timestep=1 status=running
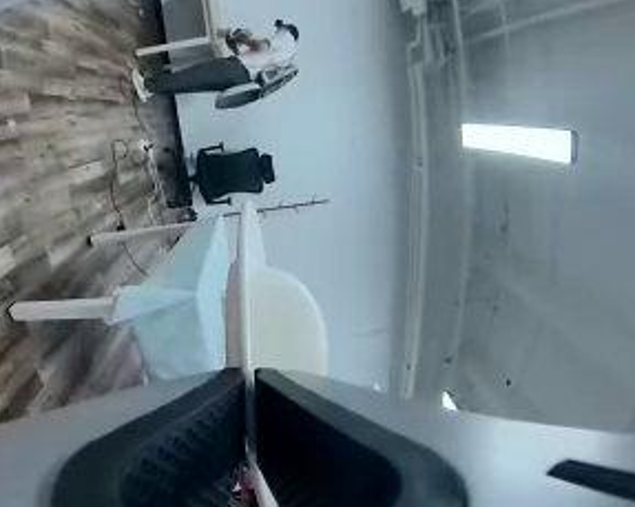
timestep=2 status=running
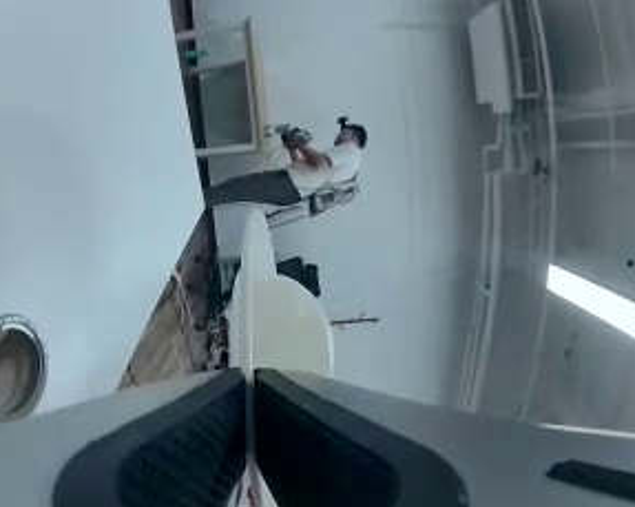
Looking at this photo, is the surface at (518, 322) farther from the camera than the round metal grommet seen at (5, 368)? yes
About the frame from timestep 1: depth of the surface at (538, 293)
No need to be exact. approx. 3.5 m
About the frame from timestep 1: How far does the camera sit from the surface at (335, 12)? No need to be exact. approx. 3.2 m
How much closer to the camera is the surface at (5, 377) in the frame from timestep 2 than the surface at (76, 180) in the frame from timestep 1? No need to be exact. 1.3 m
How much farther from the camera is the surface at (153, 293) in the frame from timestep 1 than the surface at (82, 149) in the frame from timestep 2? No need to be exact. 0.7 m
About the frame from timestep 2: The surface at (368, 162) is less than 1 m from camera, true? no
